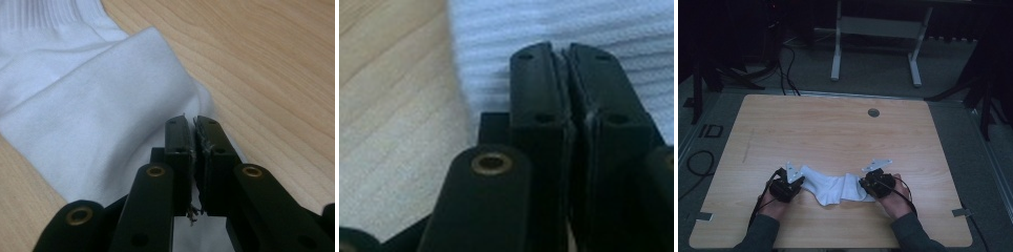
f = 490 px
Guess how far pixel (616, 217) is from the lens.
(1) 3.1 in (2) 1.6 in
(1)
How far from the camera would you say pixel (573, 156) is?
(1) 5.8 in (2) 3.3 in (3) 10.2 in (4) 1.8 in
(2)
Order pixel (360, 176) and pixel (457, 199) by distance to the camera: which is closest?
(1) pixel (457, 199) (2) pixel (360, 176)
(1)
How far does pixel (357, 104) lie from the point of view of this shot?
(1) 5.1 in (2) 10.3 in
(1)
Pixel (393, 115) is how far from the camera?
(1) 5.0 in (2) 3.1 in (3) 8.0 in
(1)
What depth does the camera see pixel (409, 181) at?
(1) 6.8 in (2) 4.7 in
(2)
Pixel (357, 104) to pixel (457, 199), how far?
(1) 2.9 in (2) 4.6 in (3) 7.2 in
(1)
